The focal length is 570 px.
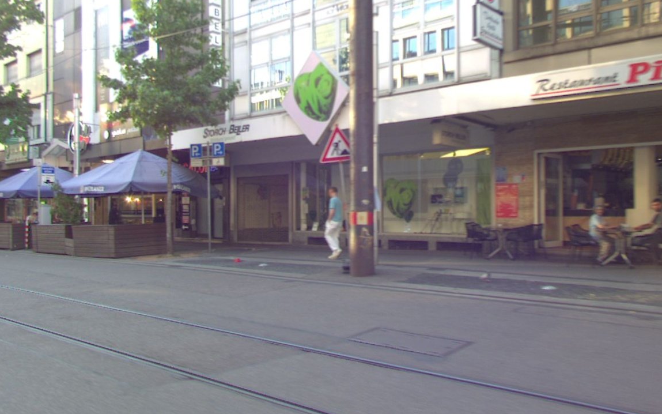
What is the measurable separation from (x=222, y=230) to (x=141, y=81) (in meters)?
7.20

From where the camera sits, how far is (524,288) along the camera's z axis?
31.5 ft

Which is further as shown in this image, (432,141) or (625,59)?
(432,141)

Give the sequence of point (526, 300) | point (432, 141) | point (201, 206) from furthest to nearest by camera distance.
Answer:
point (201, 206) → point (432, 141) → point (526, 300)

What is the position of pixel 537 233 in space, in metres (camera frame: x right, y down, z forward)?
(4.87, 0.62, 13.45)

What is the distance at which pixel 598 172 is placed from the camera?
1837 centimetres

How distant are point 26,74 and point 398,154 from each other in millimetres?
27130

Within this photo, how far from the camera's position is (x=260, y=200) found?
74.9ft

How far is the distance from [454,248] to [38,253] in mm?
14567

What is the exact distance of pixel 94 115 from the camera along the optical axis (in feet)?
94.0

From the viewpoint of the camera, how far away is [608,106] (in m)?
12.4

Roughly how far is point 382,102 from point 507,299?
644 cm

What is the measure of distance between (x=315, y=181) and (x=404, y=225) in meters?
4.27

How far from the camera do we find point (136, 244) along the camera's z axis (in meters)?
17.8

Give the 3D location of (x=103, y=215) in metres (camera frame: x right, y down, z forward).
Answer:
(-11.45, 0.43, 29.25)

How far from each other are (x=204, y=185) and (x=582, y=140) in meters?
12.5

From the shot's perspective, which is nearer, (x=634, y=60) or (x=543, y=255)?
(x=634, y=60)

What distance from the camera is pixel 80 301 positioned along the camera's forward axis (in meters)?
10.00

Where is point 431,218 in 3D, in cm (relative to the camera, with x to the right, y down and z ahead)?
(302, 34, 1717)

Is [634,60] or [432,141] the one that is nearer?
[634,60]

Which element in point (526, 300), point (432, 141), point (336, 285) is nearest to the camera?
point (526, 300)

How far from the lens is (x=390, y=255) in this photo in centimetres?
1528

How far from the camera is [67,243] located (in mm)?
19125
